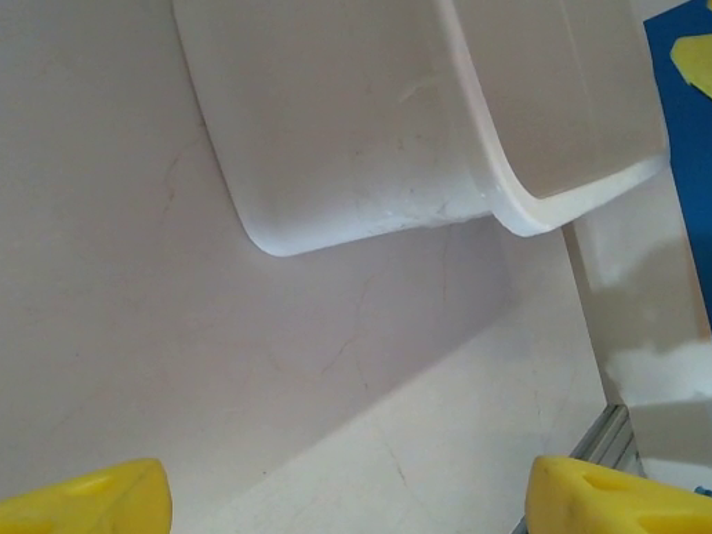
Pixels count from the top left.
**Question:** Pixel (x=75, y=352) to pixel (x=573, y=73), how far? Report lengths in millimeters.
**Answer:** 443 mm

**Question:** Given pixel (x=573, y=73) and pixel (x=105, y=160), return the one farther from the camera.
**Answer:** pixel (x=573, y=73)

**Question:** I need to know which of pixel (x=75, y=352) and pixel (x=352, y=515) is farther from the camera.
**Answer:** pixel (x=352, y=515)

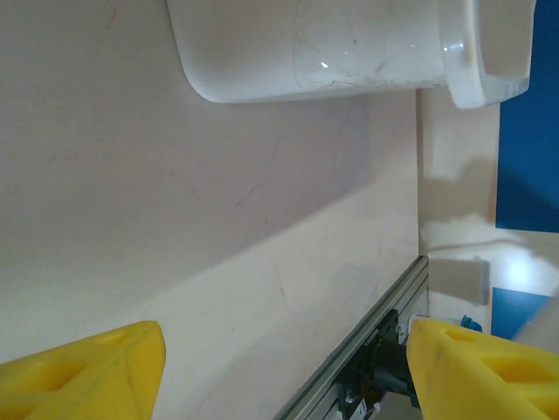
**Question:** Pixel (x=194, y=199) to pixel (x=288, y=295), how far? Report lengths in millimeters.
**Answer:** 152 mm

**Question:** Given pixel (x=194, y=199) and pixel (x=337, y=262), return the one farther from the camera.
**Answer:** pixel (x=337, y=262)

**Question:** I need to know which of pixel (x=25, y=211) and pixel (x=445, y=241) is farther from the camera.
**Answer:** pixel (x=445, y=241)

